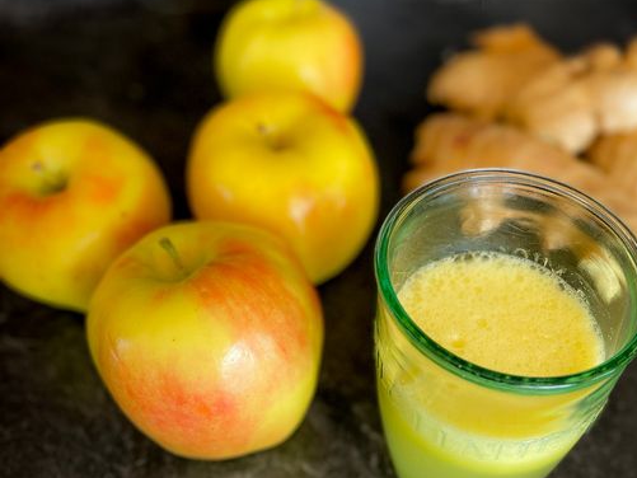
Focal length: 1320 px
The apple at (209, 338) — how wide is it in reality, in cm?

approximately 7.5 centimetres

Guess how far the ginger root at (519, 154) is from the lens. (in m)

approximately 0.515 metres

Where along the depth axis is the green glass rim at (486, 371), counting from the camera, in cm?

approximately 35.8 centimetres

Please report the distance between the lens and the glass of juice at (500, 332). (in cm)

approximately 39.3 centimetres

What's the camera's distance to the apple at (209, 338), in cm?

approximately 39.4 centimetres

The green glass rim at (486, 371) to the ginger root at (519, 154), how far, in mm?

approximately 173 millimetres

